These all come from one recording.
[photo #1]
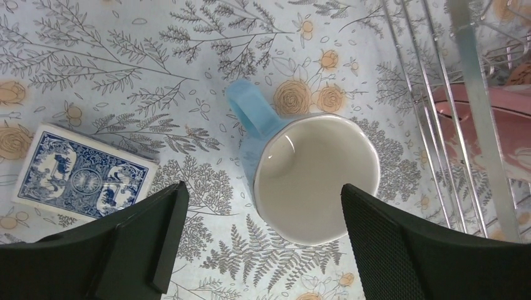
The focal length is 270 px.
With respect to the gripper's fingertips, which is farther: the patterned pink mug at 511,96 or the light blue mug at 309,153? the patterned pink mug
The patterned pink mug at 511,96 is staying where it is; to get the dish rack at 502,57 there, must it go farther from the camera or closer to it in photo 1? closer
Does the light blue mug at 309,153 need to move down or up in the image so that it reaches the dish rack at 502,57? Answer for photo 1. up
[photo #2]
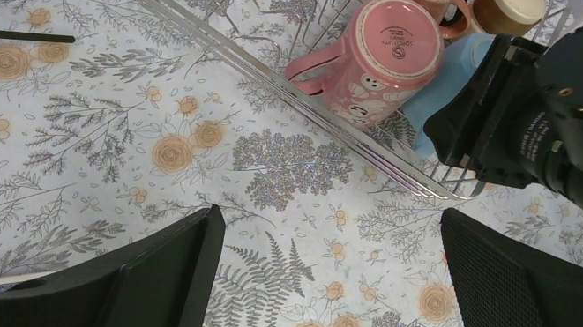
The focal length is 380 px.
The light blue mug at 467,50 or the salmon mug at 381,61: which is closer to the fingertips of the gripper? the salmon mug
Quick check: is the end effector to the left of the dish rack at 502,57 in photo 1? yes
